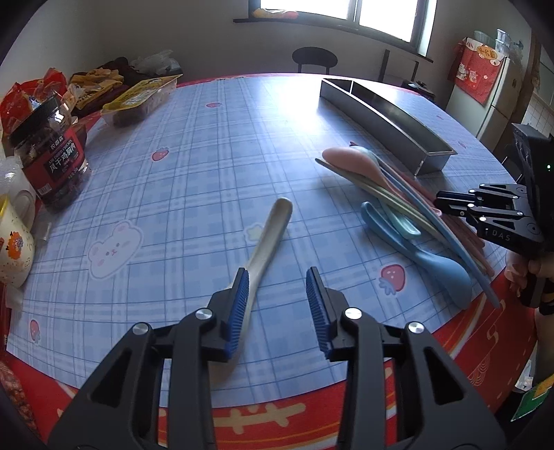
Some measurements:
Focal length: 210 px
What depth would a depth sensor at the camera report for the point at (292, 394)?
around 10.0 centimetres
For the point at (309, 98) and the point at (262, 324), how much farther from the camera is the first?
around 23.7 centimetres
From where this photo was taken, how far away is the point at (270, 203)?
around 19.2 centimetres
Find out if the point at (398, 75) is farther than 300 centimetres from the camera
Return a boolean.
false
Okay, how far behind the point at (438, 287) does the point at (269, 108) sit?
around 17.9 centimetres
